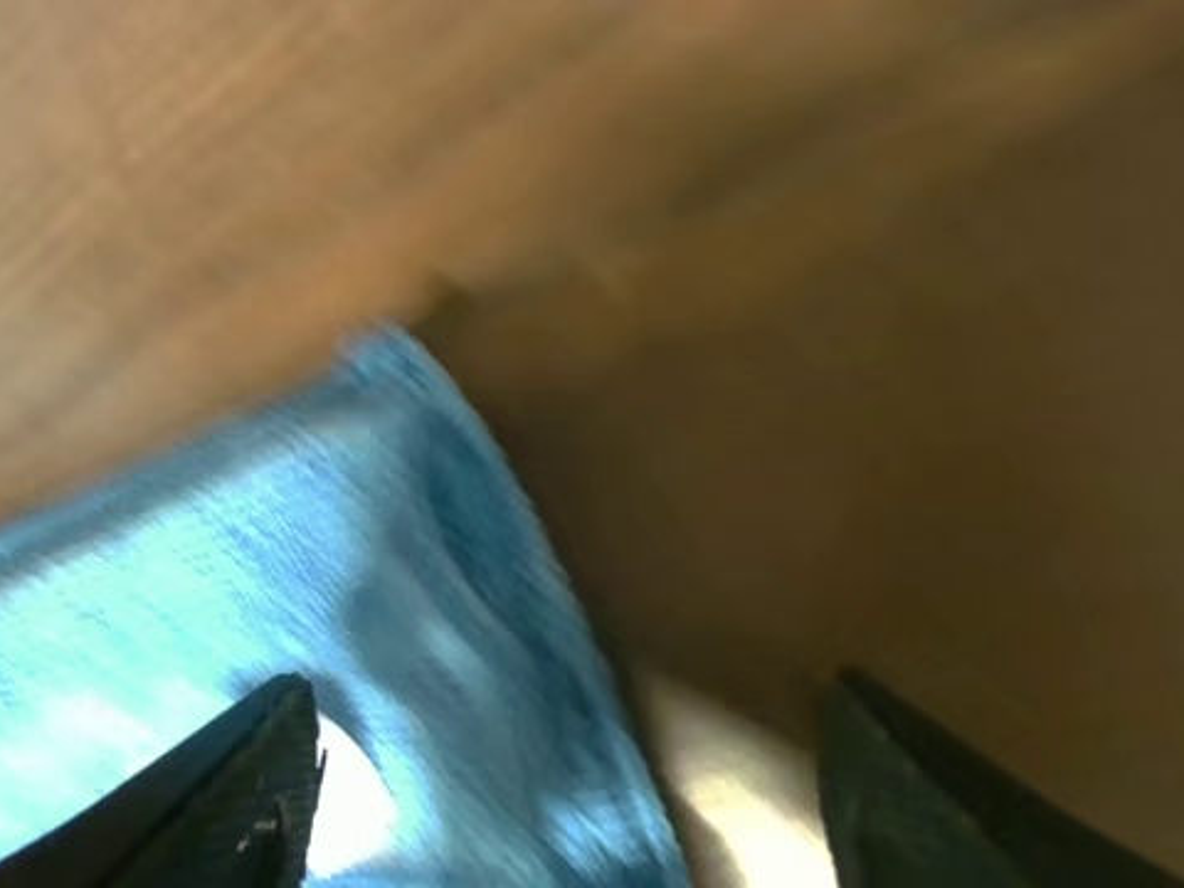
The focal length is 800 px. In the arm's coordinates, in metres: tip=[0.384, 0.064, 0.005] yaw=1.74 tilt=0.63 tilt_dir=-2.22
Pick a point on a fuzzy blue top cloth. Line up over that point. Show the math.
Fuzzy blue top cloth: at (324, 551)
Spot straight below the gripper: (613, 696)
Gap right in the picture ≈ -0.052 m
Gap up in the picture ≈ 0.017 m
Picture right, in the arm's axes = (cos(yaw), sin(yaw)) = (cos(1.74), sin(1.74)) = (-0.168, 0.986)
Picture up, in the arm's axes = (-sin(yaw), cos(yaw)) = (-0.986, -0.168)
Move = gap right · picture right + gap up · picture up = -0.052 · (-0.168, 0.986) + 0.017 · (-0.986, -0.168) = (-0.008, -0.054) m
New position = tip + move = (0.384, 0.064) + (-0.008, -0.054) = (0.376, 0.010) m
Length of the move = √((-0.008)² + (-0.054)²) = 0.055 m
Lined up before the move (within 0.02 m)? 0.055 ≥ 0.02, so no
